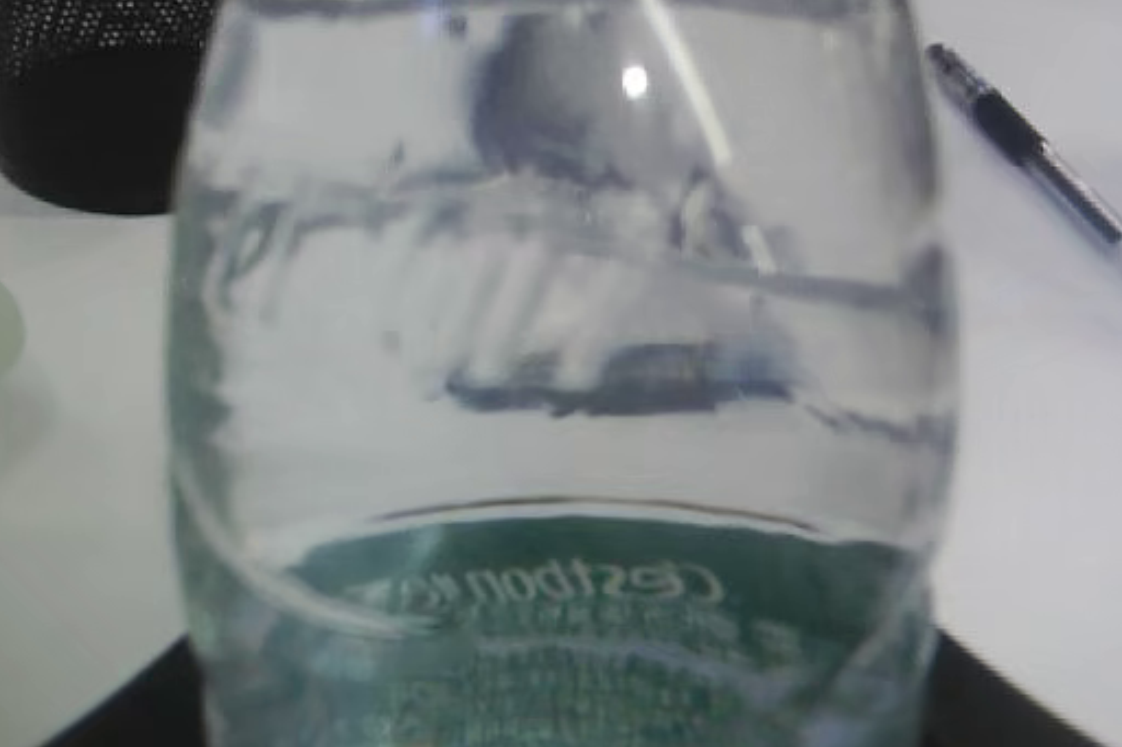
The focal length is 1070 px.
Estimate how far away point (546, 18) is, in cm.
38.1
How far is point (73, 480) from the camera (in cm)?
20.5
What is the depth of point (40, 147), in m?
0.255
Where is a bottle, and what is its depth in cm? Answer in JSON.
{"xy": [562, 299], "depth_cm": 27.0}
